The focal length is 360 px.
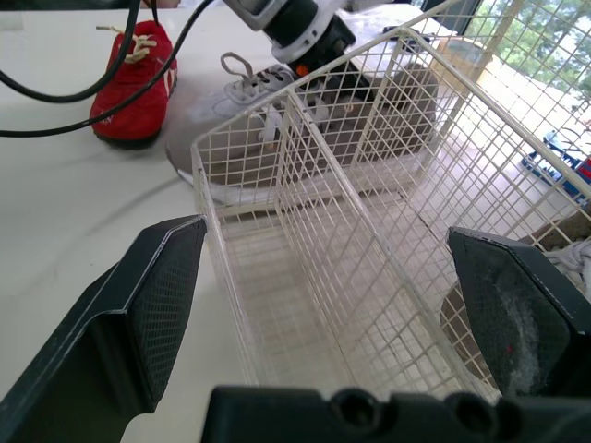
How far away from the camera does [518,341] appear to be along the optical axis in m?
0.070

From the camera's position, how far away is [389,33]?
0.723ft

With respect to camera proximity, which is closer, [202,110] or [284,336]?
[284,336]

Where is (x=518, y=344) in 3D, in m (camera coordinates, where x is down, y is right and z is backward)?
(0.024, 0.044, -0.070)

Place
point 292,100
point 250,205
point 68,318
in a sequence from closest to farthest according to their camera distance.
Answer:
point 68,318 → point 292,100 → point 250,205

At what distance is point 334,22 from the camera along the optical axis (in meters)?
0.312

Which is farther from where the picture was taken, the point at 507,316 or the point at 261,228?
the point at 261,228

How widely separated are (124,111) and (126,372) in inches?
13.41

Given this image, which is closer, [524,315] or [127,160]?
[524,315]

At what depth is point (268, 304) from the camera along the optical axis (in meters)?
0.271

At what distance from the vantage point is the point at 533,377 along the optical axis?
2.58 inches

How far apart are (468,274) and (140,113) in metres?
0.348

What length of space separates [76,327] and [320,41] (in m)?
0.318

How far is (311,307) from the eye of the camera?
27.2 centimetres

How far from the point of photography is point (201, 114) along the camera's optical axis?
0.356 m

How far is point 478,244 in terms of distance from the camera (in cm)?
8.6

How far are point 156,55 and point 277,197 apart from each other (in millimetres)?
217

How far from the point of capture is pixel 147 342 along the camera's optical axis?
0.065 m

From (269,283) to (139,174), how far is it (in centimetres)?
16.8

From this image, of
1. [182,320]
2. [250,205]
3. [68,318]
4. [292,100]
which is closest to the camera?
[68,318]

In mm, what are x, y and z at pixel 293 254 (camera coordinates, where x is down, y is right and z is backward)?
(25, -2, -301)

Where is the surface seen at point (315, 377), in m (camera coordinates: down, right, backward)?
(0.101, 0.013, -0.236)
